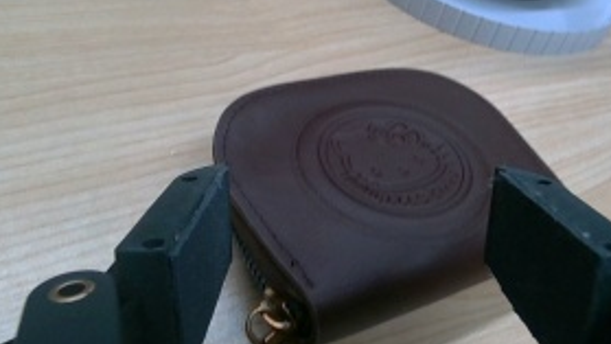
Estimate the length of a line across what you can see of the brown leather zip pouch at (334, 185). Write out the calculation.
Physical size ≈ 8.6 cm
Opposite edges: (255, 93), (434, 300)
Size in pixels = √((434 − 255)² + (300 − 93)²) = 274 px
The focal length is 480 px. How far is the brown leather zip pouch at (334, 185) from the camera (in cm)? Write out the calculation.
Depth = focal length × physical size / size in pixels = 480 × 8.6 / 274 = 15.1 cm
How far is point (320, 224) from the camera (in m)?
0.128
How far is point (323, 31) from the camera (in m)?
0.244
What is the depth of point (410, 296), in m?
0.125
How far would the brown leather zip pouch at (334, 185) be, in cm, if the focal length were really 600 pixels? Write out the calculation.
Depth = focal length × physical size / size in pixels = 600 × 8.6 / 274 = 18.8 cm
